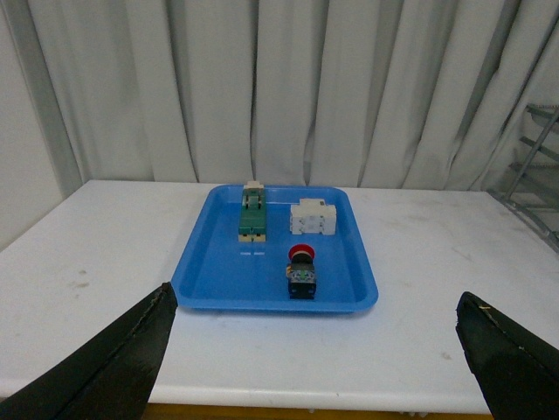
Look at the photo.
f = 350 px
If I'm looking through this camera, how far away is the surface at (99, 160)? Reply in plain English.
I'd estimate 0.734 metres.
I need to know which is nearer the camera, the surface at (115, 297) or the surface at (501, 329). Reply in plain English.
It looks like the surface at (501, 329) is nearer.
How far into the scene is the surface at (320, 105), counting from the camera? Reply in plain English.
0.647 metres, roughly.
Could you estimate how far the surface at (23, 101) is from the camera? Reply in plain English.
I'd say 0.585 metres.
What's the depth of the surface at (96, 236) in this frame? Reply in plain English.
The surface at (96, 236) sits about 0.588 metres away.
Is the surface at (557, 255) at less than 1 metre from the camera? Answer yes or no.
Yes
If you measured straight from the surface at (23, 101) to the surface at (320, 105) with a ruler, what would you get? Reply in plain English.
roughly 0.513 metres
